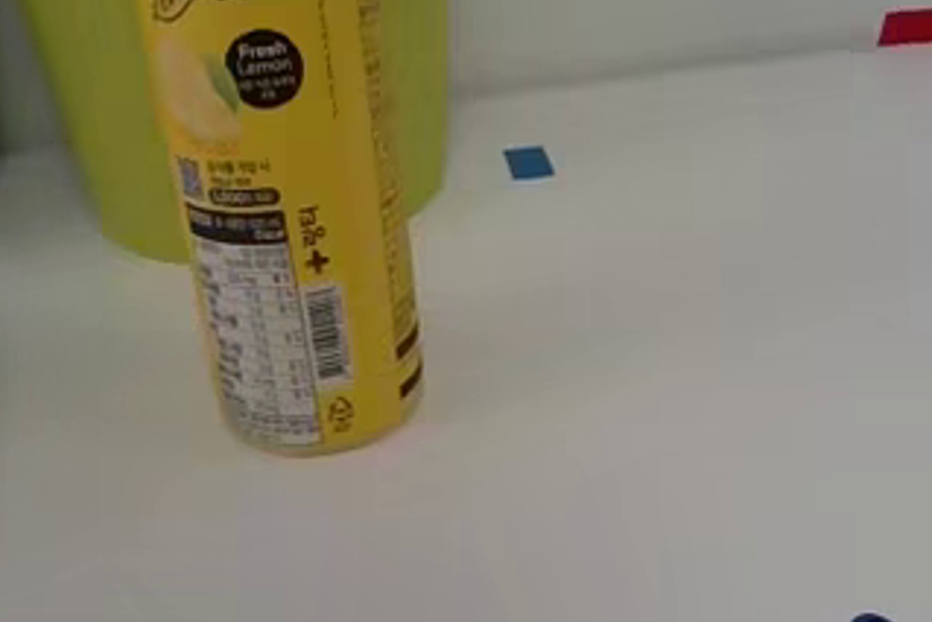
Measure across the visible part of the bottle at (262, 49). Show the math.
True span ≈ 5.8 cm
Opposite edges: (150, 61), (380, 38)
Span in the image = √((380 − 150)² + (61 − 38)²) = 231 px
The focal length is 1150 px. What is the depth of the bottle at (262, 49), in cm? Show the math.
Distance = focal length × true span / span in the image = 1150 × 5.8 / 231 = 28.9 cm
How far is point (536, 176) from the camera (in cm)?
50.9
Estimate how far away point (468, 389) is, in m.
0.362
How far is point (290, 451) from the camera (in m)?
0.335
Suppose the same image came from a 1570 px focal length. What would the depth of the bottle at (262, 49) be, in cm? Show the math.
Distance = focal length × true span / span in the image = 1570 × 5.8 / 231 = 39.4 cm
